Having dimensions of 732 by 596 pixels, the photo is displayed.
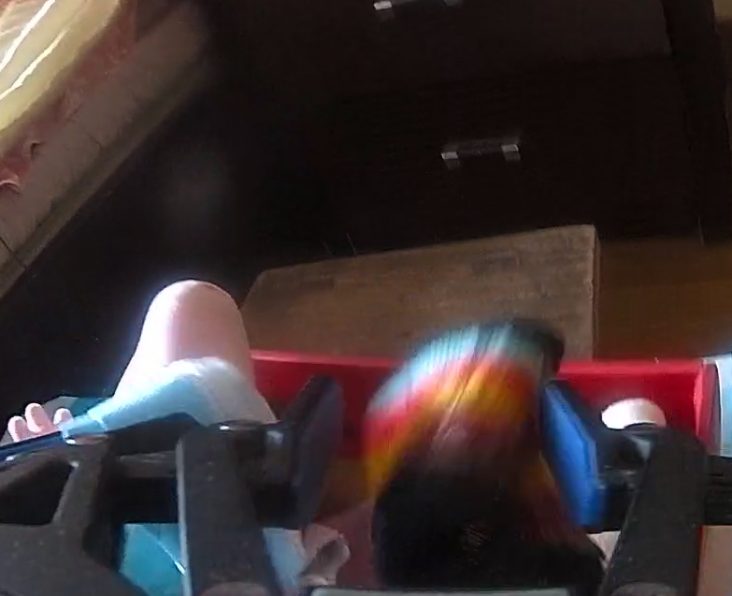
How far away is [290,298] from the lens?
0.521m

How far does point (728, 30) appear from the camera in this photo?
0.872 m

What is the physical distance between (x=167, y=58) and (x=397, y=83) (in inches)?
10.12

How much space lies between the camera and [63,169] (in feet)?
1.958

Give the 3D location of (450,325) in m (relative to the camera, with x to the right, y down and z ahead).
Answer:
(0.052, 0.017, 0.434)

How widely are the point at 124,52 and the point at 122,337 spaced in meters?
0.284

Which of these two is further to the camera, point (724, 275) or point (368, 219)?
point (368, 219)

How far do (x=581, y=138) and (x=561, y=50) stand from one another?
10.4cm

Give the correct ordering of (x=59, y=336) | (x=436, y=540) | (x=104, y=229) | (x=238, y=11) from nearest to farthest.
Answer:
1. (x=436, y=540)
2. (x=59, y=336)
3. (x=104, y=229)
4. (x=238, y=11)

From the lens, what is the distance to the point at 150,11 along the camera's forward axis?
68.1cm

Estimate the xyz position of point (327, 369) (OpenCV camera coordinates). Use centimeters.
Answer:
(-1.8, 3.3, 32.0)

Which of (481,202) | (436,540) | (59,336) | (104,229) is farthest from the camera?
(481,202)

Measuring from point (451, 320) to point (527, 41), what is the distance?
33.3cm

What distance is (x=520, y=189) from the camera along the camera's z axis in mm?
757

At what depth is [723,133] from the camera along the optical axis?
24.32 inches

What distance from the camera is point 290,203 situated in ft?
2.930

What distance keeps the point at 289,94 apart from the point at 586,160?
0.342m

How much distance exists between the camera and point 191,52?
2.450ft

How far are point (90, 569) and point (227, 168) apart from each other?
2.510 ft

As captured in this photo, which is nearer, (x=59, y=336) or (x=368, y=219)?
(x=59, y=336)

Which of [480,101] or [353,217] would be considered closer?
[480,101]

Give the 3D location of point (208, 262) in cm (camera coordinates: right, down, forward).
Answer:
(-17.5, -3.7, 76.4)

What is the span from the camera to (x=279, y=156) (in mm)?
849
